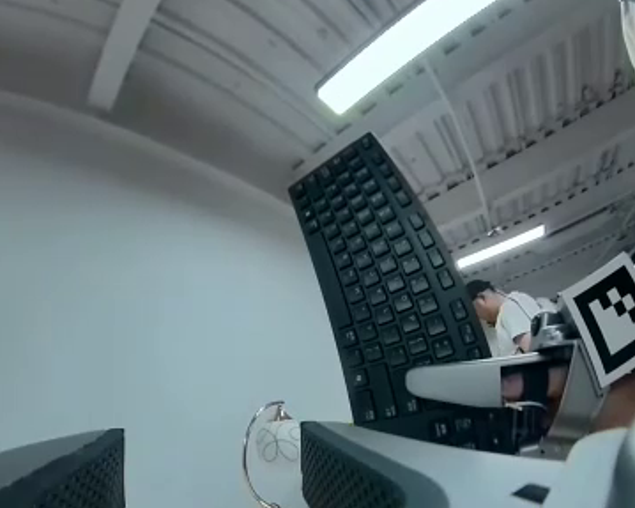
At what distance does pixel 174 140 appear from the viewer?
1.502m

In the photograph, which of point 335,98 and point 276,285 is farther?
point 276,285

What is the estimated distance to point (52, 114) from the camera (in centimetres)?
91.7

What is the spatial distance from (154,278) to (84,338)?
0.466 meters

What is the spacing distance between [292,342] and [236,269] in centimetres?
64.6

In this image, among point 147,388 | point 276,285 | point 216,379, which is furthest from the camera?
point 276,285

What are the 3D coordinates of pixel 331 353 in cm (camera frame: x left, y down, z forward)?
(-14.1, 79.1, 213.5)

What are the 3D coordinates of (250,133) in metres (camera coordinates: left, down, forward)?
(0.472, -0.952, 2.007)

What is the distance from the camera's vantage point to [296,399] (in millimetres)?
1622

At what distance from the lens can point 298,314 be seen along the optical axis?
1962 millimetres

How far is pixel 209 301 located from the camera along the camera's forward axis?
4.497 ft

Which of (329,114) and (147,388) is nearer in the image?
(147,388)

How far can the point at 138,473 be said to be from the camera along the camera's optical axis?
70.2cm

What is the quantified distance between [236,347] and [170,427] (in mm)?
573

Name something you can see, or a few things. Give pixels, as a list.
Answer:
- keyboard (388, 289)

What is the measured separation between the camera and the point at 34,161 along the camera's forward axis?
2.678ft

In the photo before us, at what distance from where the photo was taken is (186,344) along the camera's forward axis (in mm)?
1151

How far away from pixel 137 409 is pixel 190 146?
160.5cm
